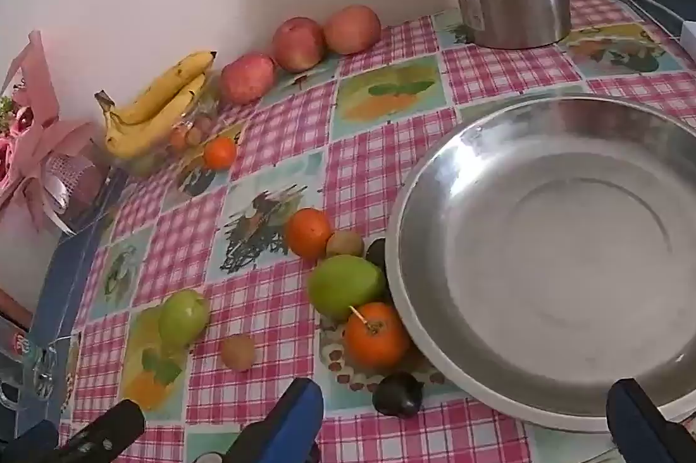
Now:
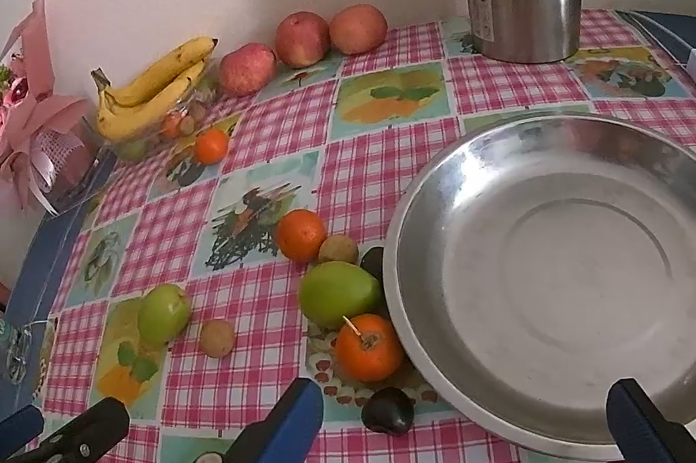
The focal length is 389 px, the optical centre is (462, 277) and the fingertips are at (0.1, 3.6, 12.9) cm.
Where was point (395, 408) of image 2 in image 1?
[403, 391]
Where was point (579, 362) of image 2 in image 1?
[581, 338]
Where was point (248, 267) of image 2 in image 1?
[261, 268]
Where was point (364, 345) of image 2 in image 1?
[370, 332]
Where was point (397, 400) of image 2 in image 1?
[406, 384]
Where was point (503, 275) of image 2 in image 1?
[504, 257]
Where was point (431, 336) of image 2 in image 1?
[435, 321]
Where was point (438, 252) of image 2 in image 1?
[439, 239]
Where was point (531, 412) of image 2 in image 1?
[535, 388]
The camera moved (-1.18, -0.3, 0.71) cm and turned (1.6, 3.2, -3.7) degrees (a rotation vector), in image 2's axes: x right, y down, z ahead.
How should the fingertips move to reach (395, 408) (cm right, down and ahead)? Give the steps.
Match in image 1: (403, 391)
Lens distortion: small
With the camera's turn undone = (403, 391) rotated by (-1.6, -3.2, 3.7) degrees = (372, 399)
Parallax in x = 372 − 395 = -23 px
Pixels from centre = 372 − 462 = -90 px
Depth = (focal length × move right − pixels from centre × move ahead) / parallax = (389 × (-1.18) − (-90) × 0.71) / (-23) = (-459.02 − (-63.9)) / (-23) = -395.12 / (-23) = 17.2 cm
Right of the camera ≈ -3.1 cm
Down from the camera ≈ 6.1 cm
From the fingertips = (right, down, depth) − fingertips = (-3.1, 6.1, 17.2) − (0.1, 3.6, 12.9) = (-3.2, 2.5, 4.3) cm
If I closed now, would that point be between the fingertips? no
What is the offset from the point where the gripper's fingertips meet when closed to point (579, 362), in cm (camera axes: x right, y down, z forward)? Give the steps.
Match in image 1: (581, 338)
Lens distortion: small
With the camera's turn undone = (581, 338) rotated by (-1.6, -3.2, 3.7) degrees = (554, 355)
Parallax in x = 554 − 579 = -25 px
Pixels from centre = 554 − 462 = 92 px
Depth = (focal length × move right − pixels from centre × move ahead) / parallax = (389 × (-1.18) − 92 × 0.71) / (-25) = (-459.02 − 65.32) / (-25) = -524.34 / (-25) = 21.0 cm
Right of the camera ≈ 6.6 cm
Down from the camera ≈ 4.8 cm
From the fingertips = (right, down, depth) − fingertips = (6.6, 4.8, 21.0) − (0.1, 3.6, 12.9) = (6.5, 1.2, 8.1) cm
If I closed now, would that point be between the fingertips? no
